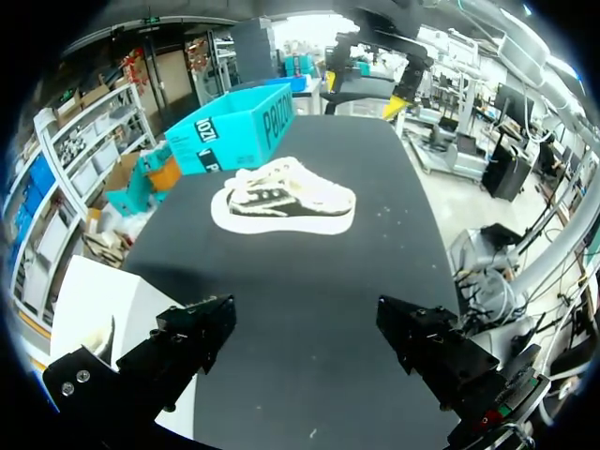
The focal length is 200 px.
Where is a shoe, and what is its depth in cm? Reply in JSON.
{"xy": [279, 196], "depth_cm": 27.8}
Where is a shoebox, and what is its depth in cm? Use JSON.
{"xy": [236, 131], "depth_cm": 39.5}
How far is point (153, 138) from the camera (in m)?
1.570
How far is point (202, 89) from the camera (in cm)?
269.0
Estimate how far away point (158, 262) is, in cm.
31.4
